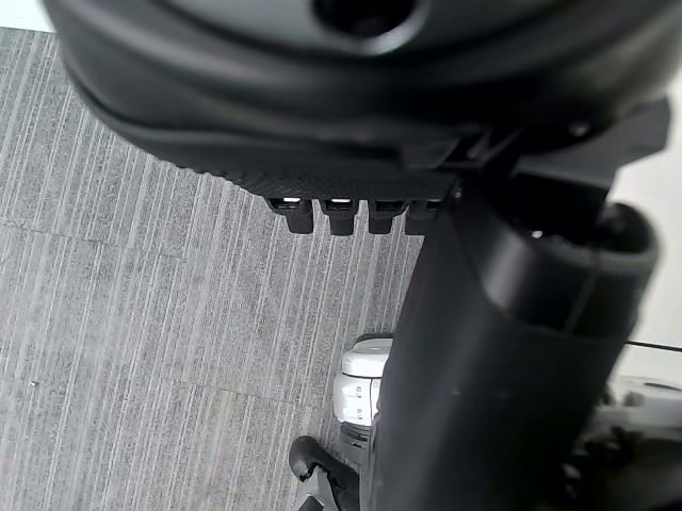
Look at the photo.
Of point (48, 286) and point (428, 374), which lies nearer to the camera? Reply in plain English.
Point (428, 374) is nearer.
Camera distance of point (90, 326)? [cm] Reply in plain English.
60.7 centimeters from the camera.
What's the depth to the floor at pixel (160, 320)? [cm] Reply in plain English.
That's 60.8 centimeters.
In terms of distance to the camera, which is greater: point (524, 30) or point (156, 191)? Reply in plain English.
Point (156, 191) is further away.
Distance of point (242, 49) from the lens? [cm] Reply in plain English.
About 4.0 centimeters.
what is distance of point (165, 323) to the camera
[cm] Reply in plain English.
Around 60.8 centimeters.
In three-dimensional space, how far apart are the floor at pixel (160, 320) and point (165, 323)? [cm] Reply in plain English.
Looks like 1.1 centimeters.
